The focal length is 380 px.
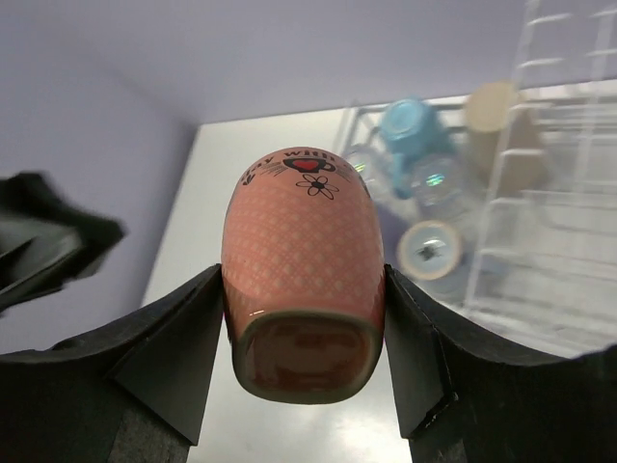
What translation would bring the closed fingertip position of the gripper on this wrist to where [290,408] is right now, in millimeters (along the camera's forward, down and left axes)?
(438, 260, 34)

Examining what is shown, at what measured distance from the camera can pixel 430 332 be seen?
0.084m

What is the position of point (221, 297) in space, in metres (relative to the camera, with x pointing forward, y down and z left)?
(0.138, 0.025, 0.035)

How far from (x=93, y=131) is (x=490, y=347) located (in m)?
0.904

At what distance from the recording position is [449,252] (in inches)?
15.51

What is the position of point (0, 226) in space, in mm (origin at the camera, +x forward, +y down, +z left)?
(249, -2, 210)

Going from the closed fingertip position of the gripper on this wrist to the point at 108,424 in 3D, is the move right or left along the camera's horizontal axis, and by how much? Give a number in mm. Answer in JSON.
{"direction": "left", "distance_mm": 33}

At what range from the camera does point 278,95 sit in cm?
73.7

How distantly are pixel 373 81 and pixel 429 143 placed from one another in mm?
222

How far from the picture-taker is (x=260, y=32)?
57.4 cm

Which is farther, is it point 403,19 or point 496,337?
point 403,19

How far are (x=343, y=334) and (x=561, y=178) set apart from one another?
487 millimetres

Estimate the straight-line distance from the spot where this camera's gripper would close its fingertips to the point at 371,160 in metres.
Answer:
0.370

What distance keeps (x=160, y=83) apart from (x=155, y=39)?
0.525 feet

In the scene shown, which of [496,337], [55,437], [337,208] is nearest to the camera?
[55,437]

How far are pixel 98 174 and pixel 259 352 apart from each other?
2.722 feet

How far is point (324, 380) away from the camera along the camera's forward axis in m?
0.128

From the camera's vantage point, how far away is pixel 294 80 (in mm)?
677

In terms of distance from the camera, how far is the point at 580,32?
43.9 centimetres

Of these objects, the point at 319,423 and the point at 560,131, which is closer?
the point at 560,131

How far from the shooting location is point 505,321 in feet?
1.547

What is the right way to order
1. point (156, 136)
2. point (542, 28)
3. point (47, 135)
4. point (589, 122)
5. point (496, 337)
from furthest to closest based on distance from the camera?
1. point (156, 136)
2. point (47, 135)
3. point (589, 122)
4. point (542, 28)
5. point (496, 337)

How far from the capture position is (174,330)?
97 mm

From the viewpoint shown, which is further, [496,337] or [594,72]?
[594,72]

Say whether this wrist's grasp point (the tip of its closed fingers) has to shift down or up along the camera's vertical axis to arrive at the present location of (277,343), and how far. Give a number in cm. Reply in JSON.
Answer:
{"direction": "down", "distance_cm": 1.8}

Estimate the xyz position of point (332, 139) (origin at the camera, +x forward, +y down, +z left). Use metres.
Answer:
(0.711, -0.169, -0.030)

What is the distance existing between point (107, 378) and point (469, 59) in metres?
0.586
